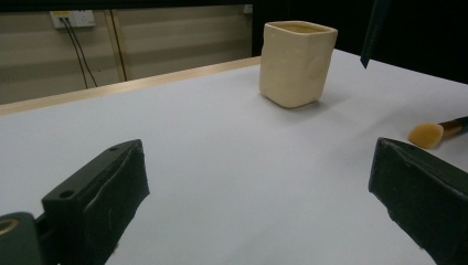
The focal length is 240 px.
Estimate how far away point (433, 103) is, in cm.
39.6
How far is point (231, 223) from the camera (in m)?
0.20
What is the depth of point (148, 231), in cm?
18.7
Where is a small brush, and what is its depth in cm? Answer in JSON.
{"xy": [435, 133], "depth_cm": 28.3}
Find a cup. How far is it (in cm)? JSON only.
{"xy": [297, 62], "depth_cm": 31.3}
